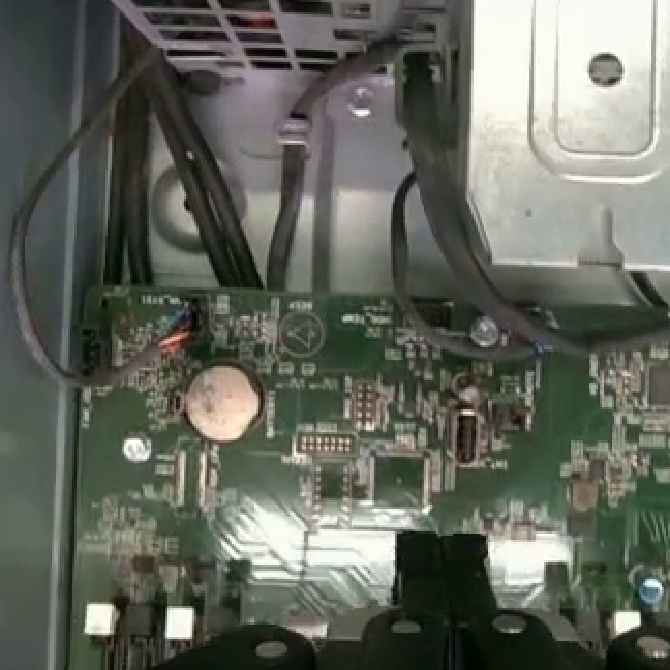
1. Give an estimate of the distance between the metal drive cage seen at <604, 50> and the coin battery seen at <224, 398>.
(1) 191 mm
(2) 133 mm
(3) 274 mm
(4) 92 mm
2
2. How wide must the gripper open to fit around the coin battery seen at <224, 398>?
23 mm
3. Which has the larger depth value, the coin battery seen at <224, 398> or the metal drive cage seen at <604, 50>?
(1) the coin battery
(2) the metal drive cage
1
